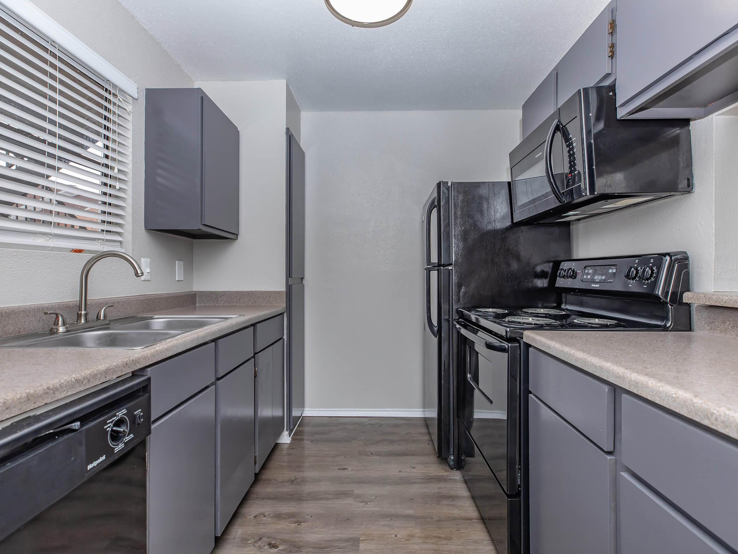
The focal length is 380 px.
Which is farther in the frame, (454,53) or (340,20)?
(454,53)

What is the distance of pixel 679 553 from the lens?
25.6 inches

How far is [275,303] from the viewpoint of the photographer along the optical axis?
2.57m

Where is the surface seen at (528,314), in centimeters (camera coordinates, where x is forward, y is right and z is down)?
(189, 79, 18)

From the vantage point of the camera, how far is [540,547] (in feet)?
4.01

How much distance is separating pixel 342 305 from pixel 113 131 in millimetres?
1860

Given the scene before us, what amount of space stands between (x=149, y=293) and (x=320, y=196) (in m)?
1.49

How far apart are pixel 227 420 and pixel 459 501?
47.1 inches

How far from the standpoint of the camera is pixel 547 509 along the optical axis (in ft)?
3.83

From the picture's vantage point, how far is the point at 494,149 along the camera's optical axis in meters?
3.13

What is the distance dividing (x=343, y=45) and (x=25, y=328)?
2040 mm

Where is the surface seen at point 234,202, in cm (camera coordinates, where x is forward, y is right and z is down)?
(249, -87, -48)

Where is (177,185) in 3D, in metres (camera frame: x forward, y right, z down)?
(2.04, -1.01, -0.49)

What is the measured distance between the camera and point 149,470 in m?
1.04

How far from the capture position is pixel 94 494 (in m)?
0.84

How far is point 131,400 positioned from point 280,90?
7.60 ft

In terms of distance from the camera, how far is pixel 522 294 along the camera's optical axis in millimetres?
2212

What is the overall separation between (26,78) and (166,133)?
2.27ft

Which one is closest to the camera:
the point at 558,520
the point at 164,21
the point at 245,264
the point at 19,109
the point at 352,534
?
the point at 558,520

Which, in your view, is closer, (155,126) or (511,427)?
(511,427)

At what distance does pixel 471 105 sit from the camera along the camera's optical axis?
3.04 metres

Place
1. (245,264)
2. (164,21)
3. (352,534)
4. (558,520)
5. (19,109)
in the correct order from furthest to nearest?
(245,264), (164,21), (352,534), (19,109), (558,520)
